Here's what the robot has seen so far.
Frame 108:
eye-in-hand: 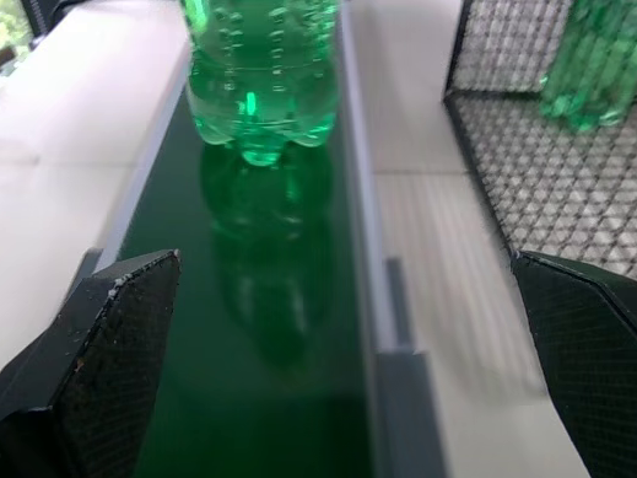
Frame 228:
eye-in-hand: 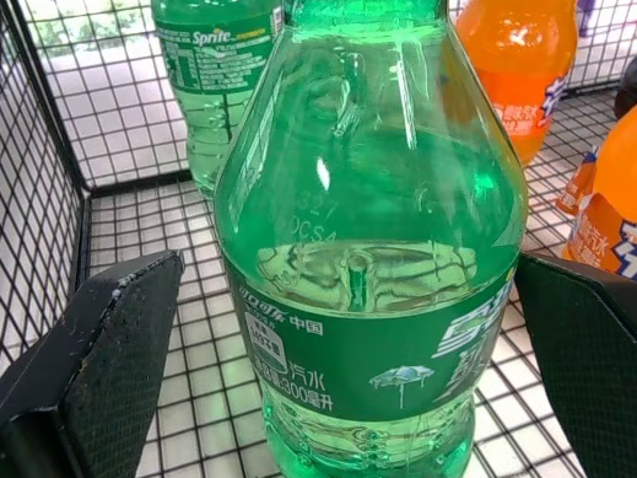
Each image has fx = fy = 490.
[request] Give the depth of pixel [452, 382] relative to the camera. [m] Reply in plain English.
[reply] Pixel [452, 382] lies at roughly 0.096 metres from the camera.
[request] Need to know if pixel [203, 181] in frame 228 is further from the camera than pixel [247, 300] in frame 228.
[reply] Yes
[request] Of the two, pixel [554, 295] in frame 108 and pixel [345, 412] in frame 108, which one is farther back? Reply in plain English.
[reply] Seen from the camera, of pixel [554, 295] in frame 108 and pixel [345, 412] in frame 108 the further one is pixel [345, 412] in frame 108.
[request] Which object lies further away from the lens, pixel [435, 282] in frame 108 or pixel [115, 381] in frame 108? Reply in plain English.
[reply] Checking pixel [435, 282] in frame 108 against pixel [115, 381] in frame 108, the farther from the camera turns out to be pixel [435, 282] in frame 108.
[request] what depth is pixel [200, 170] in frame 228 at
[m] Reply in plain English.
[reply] From where the picture was taken, pixel [200, 170] in frame 228 is about 0.253 metres away.
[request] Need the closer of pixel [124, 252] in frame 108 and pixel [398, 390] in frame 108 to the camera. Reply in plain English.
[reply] For pixel [124, 252] in frame 108 versus pixel [398, 390] in frame 108, closer to the camera is pixel [398, 390] in frame 108.
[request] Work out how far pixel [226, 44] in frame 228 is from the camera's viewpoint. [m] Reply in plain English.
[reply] Pixel [226, 44] in frame 228 is at a depth of 0.203 metres.
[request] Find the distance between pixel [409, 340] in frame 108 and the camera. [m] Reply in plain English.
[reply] The distance between the lens and pixel [409, 340] in frame 108 is 0.145 metres.
